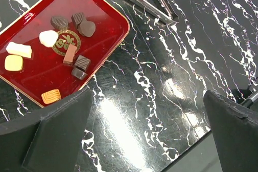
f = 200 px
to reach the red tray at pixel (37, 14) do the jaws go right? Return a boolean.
false

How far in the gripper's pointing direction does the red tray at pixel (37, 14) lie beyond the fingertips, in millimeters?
244 mm

